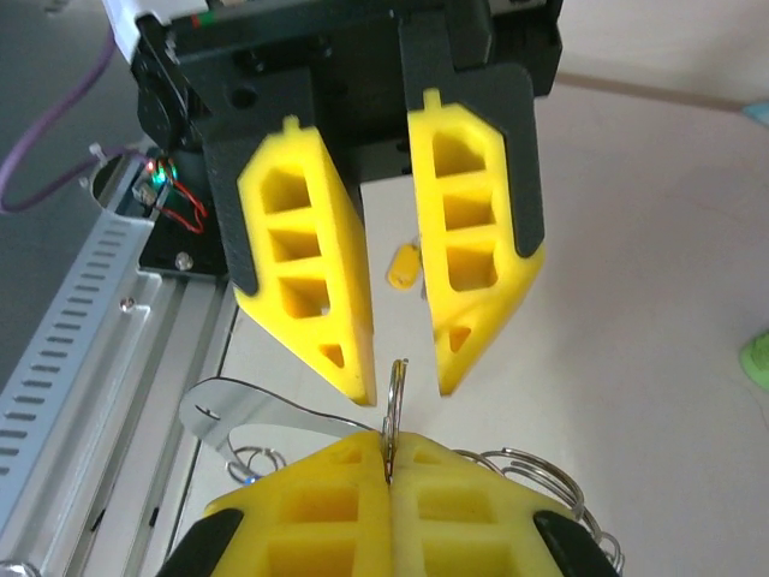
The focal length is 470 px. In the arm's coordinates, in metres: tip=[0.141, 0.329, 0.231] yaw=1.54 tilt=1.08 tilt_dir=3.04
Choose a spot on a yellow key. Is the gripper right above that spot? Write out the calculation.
Yellow key: at (406, 267)
Going straight down, the gripper lands at: (330, 561)
Offset right in the image ≈ 0.047 m
Offset up in the image ≈ 0.215 m
Image right, in the arm's axes = (cos(yaw), sin(yaw)) = (cos(1.54), sin(1.54)) = (0.031, 1.000)
Image up, in the arm's axes = (-sin(yaw), cos(yaw)) = (-1.000, 0.031)
Move = offset right * image right + offset up * image up = 0.047 * (0.031, 1.000) + 0.215 * (-1.000, 0.031) = (-0.214, 0.054) m
Goal = tip + move = (0.141, 0.329) + (-0.214, 0.054) = (-0.073, 0.383) m
Distance to move = sqrt((-0.214)^2 + 0.054^2) = 0.221 m
Lined up (within 0.02 m)? 0.221 >= 0.02, so no
